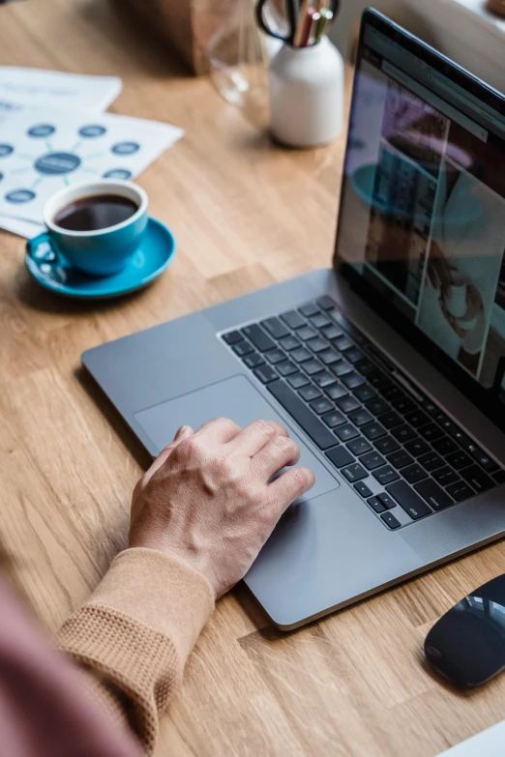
<question>What's the camera's distance to the coffee cup at (97,224), in feet? Roughly is fine. Digits only.</question>
<answer>4</answer>
<question>How far away does the spacebar key at (302,415) sit from the point where this was shot, in feet? Roughly is fine. Digits only.</question>
<answer>4</answer>
<question>For this image, determine the depth of the blue saucer at (109,284). Answer in feet. Roughly is fine. Digits only.</question>
<answer>4</answer>
<question>Give me the direct distance from the coffee cup at (97,224) to the white ceramic pen holder at (307,95). Answer in feet. Roughly is fine. Digits only.</question>
<answer>1</answer>
<question>Which is further off, pixel (382,651) or the white ceramic pen holder at (307,95)?</question>
<answer>white ceramic pen holder at (307,95)</answer>
